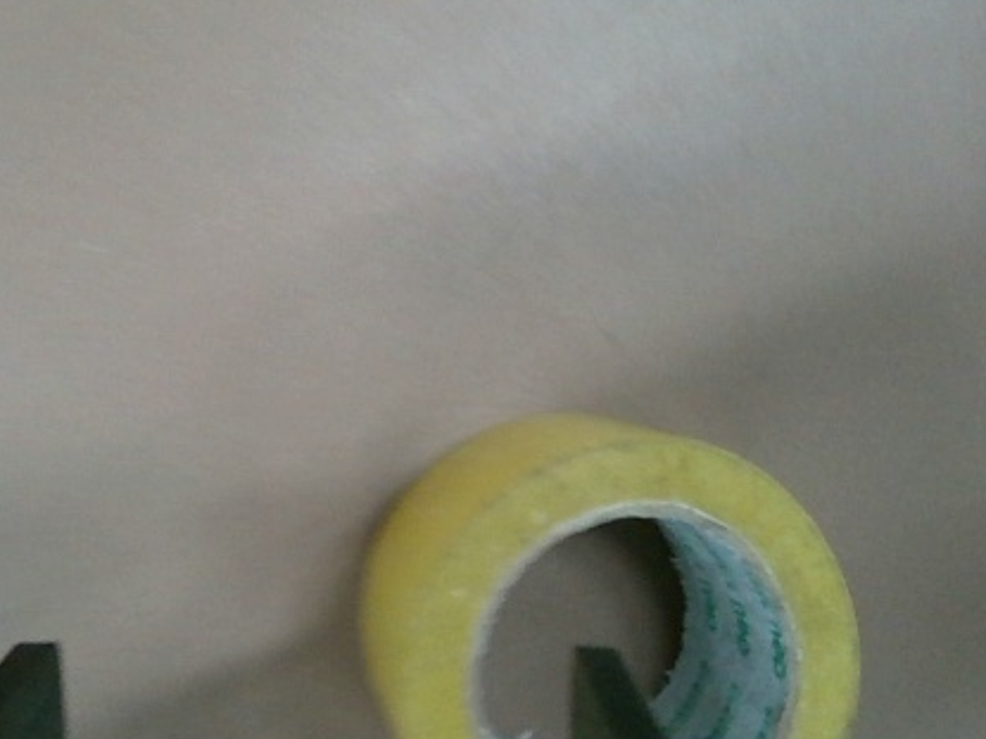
Seen from the wrist camera, the tape is offset from the fingertips by one hundred four millimetres right.
The distance from the camera to the tape comes out to two hundred twenty-two millimetres.
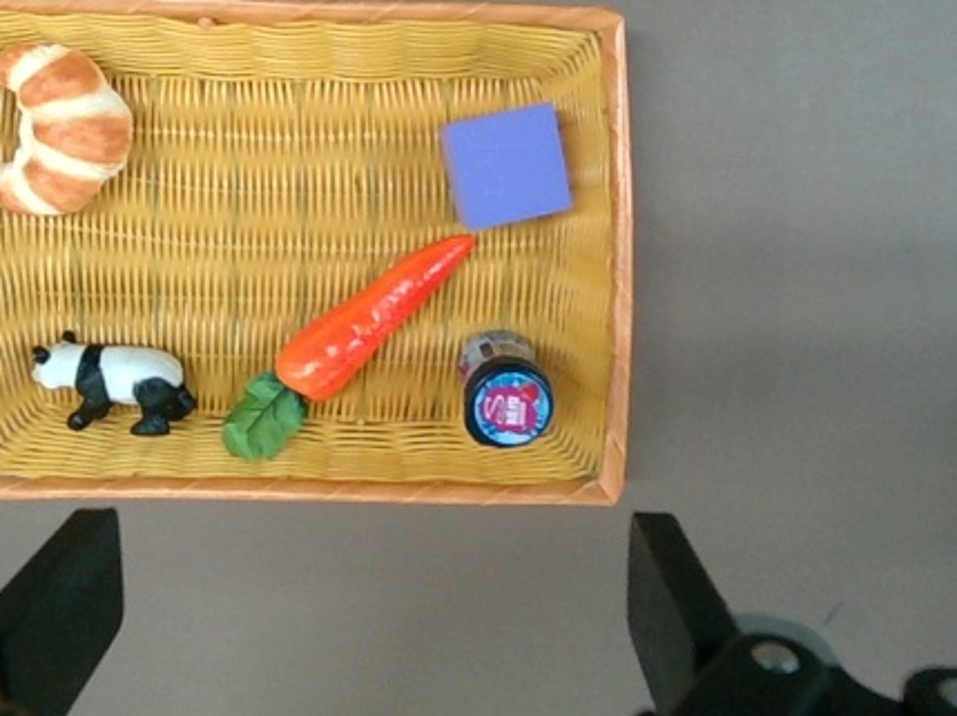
Seen from the wrist camera, the basket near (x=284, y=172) is offset from the fingertips by eighty millimetres left.
The distance from the camera to the basket comes out to five hundred thirty-six millimetres.
